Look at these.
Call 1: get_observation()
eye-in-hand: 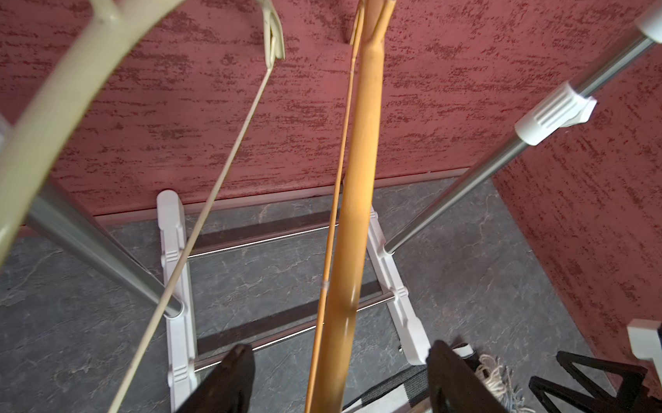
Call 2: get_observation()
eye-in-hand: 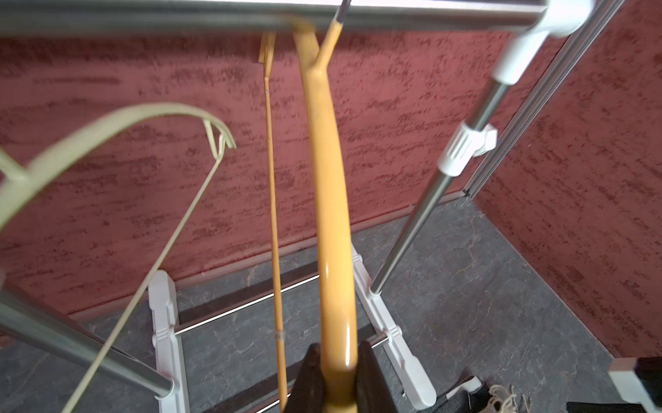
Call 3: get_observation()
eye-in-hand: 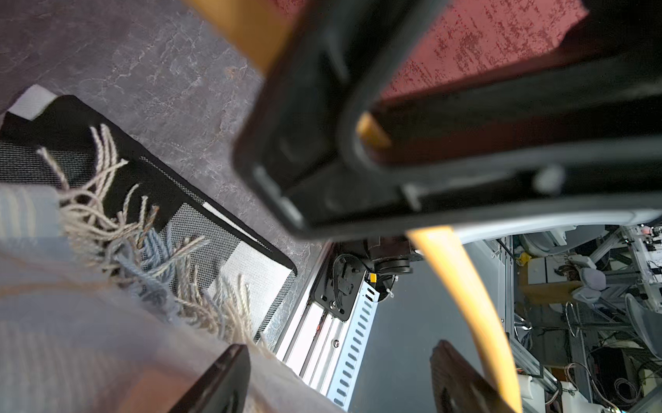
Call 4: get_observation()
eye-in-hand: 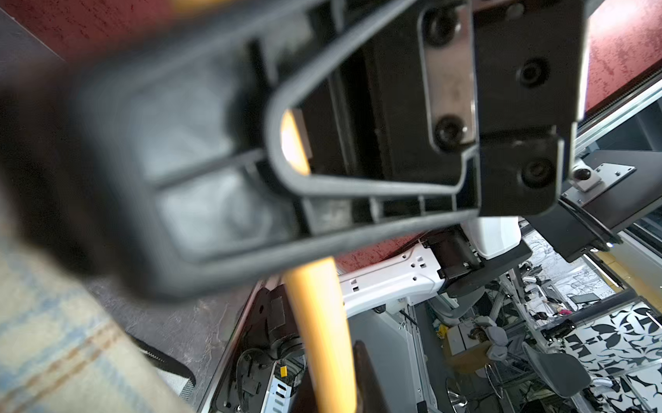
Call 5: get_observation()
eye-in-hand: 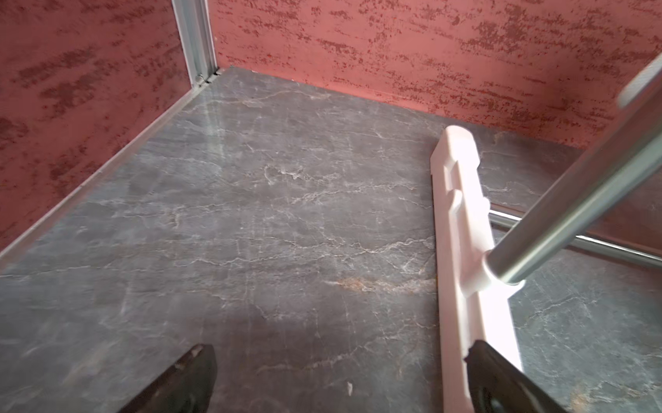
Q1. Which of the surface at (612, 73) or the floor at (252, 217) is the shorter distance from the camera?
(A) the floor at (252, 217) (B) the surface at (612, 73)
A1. (A) the floor at (252, 217)

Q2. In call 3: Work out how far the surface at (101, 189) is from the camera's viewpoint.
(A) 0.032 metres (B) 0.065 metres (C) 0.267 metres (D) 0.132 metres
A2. (C) 0.267 metres

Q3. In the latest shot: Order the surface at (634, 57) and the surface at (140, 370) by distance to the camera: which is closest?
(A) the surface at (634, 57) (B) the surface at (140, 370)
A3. (B) the surface at (140, 370)

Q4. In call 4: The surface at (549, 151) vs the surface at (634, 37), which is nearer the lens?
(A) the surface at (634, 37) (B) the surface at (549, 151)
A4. (B) the surface at (549, 151)

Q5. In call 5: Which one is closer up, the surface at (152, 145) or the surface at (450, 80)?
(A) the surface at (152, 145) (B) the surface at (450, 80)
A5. (A) the surface at (152, 145)

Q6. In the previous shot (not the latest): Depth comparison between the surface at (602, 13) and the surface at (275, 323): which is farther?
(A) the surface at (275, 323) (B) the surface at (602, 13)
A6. (B) the surface at (602, 13)

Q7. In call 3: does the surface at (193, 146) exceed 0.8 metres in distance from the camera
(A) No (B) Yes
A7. (A) No

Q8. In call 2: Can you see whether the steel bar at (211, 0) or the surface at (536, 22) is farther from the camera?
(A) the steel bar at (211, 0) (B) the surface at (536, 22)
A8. (B) the surface at (536, 22)

